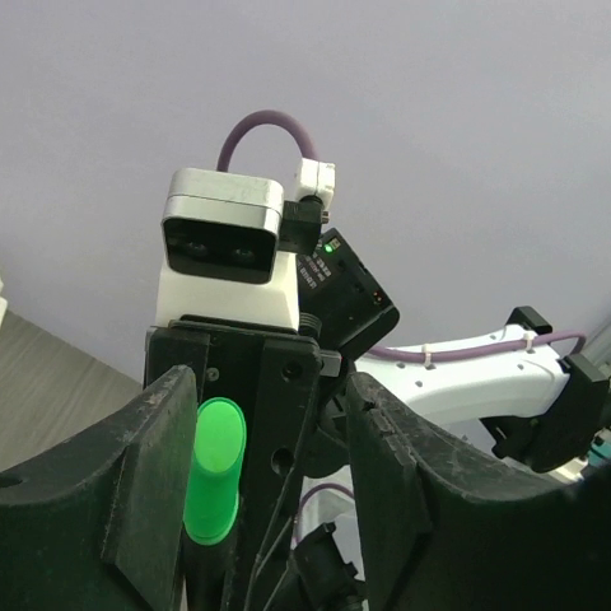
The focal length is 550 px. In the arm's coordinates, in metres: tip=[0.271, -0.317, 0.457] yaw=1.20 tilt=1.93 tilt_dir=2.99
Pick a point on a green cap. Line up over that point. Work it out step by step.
Green cap: at (211, 503)
Spot straight below the gripper: (229, 432)
Offset right in the image ≈ 0.004 m
Offset up in the image ≈ -0.012 m
Image right, in the arm's axes = (cos(yaw), sin(yaw)) = (cos(1.20), sin(1.20)) = (0.362, 0.932)
Image up, in the arm's axes = (-sin(yaw), cos(yaw)) = (-0.932, 0.362)
Move = offset right · image right + offset up · image up = 0.004 · (0.362, 0.932) + (-0.012) · (-0.932, 0.362) = (0.013, -0.001) m
New position = tip + move = (0.271, -0.317) + (0.013, -0.001) = (0.284, -0.318) m
Length of the move = √(0.013² + (-0.001)²) = 0.013 m
Lined up before the move (within 0.02 m)? 0.013 < 0.02, so yes
